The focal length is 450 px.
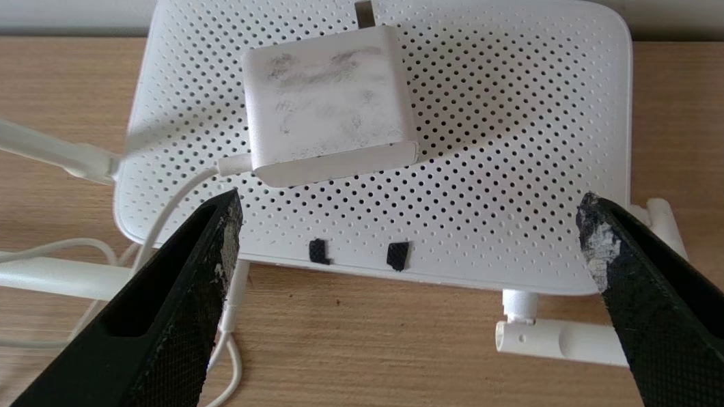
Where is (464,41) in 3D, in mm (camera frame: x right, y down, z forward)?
(44, -70, 193)

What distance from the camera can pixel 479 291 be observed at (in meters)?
0.203

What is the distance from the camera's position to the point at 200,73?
202 millimetres

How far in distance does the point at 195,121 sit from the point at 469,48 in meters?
0.123

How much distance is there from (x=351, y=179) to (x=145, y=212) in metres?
0.087

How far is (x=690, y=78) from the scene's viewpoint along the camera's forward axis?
22.1 centimetres

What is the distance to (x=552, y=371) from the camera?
0.632 ft

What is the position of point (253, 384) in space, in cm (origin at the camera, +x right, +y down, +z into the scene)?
(-5.0, 8.3, 20.0)

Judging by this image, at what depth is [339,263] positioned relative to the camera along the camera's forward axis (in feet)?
0.576

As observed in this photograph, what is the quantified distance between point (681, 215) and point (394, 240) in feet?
0.469

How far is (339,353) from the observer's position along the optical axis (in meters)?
0.201

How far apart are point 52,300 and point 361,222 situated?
0.552ft

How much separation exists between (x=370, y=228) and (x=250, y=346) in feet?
0.273

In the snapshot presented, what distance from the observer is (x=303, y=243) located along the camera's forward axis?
0.587 ft

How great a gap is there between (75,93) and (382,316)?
0.206 meters

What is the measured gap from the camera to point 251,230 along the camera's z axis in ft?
0.597

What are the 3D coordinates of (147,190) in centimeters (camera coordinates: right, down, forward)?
(-9.0, -0.6, 19.0)

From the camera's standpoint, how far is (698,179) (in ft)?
0.690
